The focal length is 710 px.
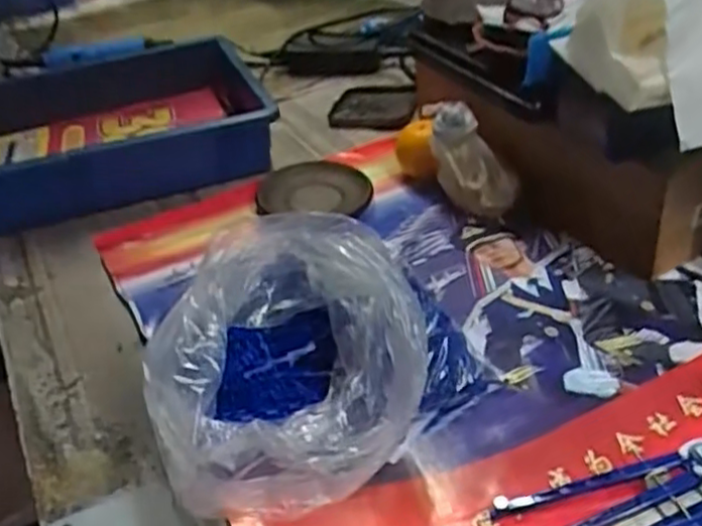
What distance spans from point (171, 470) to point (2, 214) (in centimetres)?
46.6

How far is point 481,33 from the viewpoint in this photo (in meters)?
0.610

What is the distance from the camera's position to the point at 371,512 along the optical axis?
0.421 meters

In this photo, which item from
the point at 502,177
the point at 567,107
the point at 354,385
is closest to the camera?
the point at 354,385

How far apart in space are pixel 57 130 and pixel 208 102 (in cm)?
21.5

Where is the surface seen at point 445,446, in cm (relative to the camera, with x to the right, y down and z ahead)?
(6.0, 11.7, 44.9)

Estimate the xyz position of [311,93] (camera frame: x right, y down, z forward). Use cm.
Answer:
(-5.4, -23.1, 95.8)

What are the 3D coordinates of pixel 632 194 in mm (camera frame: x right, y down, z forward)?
(214, -52, 536)

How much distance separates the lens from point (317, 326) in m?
0.496

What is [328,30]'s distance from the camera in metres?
1.023

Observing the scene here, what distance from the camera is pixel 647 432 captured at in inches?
17.46

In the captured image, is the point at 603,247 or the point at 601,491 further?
the point at 603,247

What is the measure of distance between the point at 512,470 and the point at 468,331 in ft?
0.417

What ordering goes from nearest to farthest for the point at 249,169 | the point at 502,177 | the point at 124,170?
1. the point at 502,177
2. the point at 124,170
3. the point at 249,169

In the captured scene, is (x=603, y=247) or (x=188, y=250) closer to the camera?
(x=603, y=247)

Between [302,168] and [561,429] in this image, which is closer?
[561,429]

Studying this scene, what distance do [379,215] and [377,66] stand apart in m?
0.423

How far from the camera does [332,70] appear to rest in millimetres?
999

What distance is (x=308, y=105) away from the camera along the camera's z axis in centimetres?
97.0

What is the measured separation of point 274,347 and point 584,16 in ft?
1.019

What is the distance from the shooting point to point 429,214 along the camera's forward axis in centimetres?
66.8

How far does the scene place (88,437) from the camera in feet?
1.587

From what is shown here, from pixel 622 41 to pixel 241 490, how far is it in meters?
0.363
